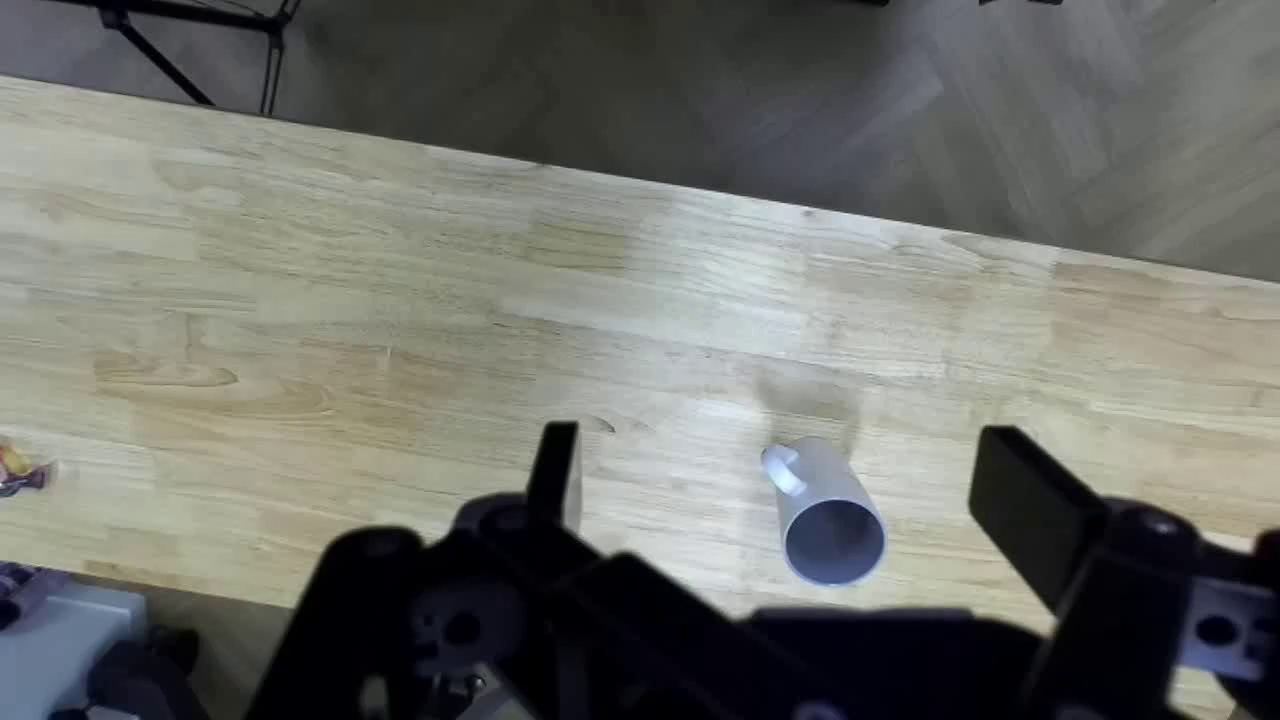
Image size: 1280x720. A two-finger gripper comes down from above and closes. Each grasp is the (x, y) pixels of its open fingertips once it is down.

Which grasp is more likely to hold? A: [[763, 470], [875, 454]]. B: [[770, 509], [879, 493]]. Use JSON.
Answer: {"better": "B", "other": "slips"}

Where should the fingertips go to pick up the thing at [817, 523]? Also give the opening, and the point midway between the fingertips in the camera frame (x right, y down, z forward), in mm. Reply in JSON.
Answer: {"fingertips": [[771, 519], [879, 499]], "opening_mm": 90, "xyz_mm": [151, 122, 613]}

